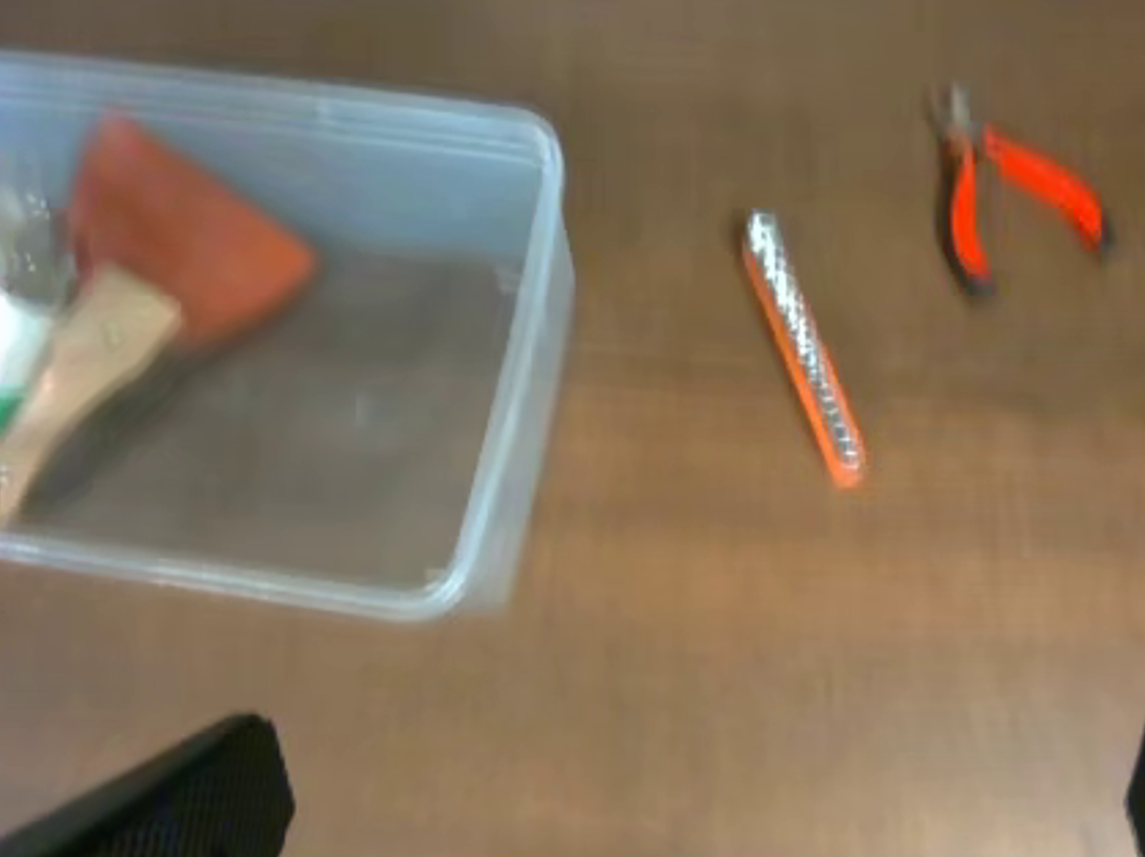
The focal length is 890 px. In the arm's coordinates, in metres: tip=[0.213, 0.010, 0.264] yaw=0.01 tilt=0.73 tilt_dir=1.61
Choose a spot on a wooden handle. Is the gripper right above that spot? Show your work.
Wooden handle: pixel (113, 338)
Where the gripper would land: (717, 723)
Error right in the image ~ -0.257 m
Error up in the image ~ 0.154 m
Image right, in the arm's axes = (cos(yaw), sin(yaw)) = (cos(0.01), sin(0.01)) = (1.000, 0.010)
Image up, in the arm's axes = (-sin(yaw), cos(yaw)) = (-0.010, 1.000)
Move = error right * image right + error up * image up = -0.257 * (1.000, 0.010) + 0.154 * (-0.010, 1.000) = (-0.259, 0.151) m
New position = tip + move = (0.213, 0.010) + (-0.259, 0.151) = (-0.046, 0.161) m
Length of the move = sqrt((-0.259)**2 + 0.151**2) = 0.300 m
Lined up (within 0.02 m)? 0.300 >= 0.02, so no
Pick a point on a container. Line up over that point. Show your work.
Container: pixel (313, 480)
Where the gripper would land: (717, 723)
Error right in the image ~ -0.181 m
Error up in the image ~ 0.102 m
Image right, in the arm's axes = (cos(yaw), sin(yaw)) = (cos(0.01), sin(0.01)) = (1.000, 0.010)
Image up, in the arm's axes = (-sin(yaw), cos(yaw)) = (-0.010, 1.000)
Move = error right * image right + error up * image up = -0.181 * (1.000, 0.010) + 0.102 * (-0.010, 1.000) = (-0.182, 0.100) m
New position = tip + move = (0.213, 0.010) + (-0.182, 0.100) = (0.031, 0.110) m
Length of the move = sqrt((-0.182)**2 + 0.100**2) = 0.208 m
Lined up already (within 0.02 m)? 0.208 >= 0.02, so no
